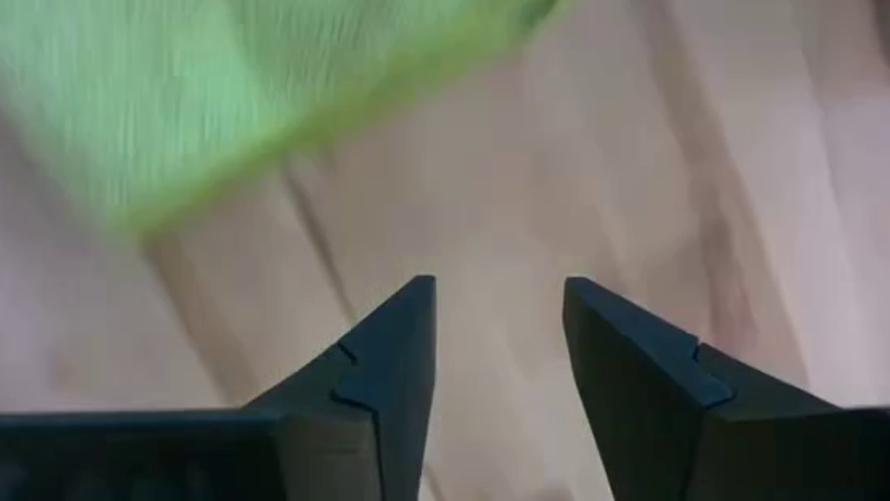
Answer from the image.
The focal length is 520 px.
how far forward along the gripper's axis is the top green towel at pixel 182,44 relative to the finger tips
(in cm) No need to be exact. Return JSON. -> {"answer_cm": 4}
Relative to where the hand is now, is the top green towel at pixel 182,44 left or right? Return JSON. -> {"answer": "left"}
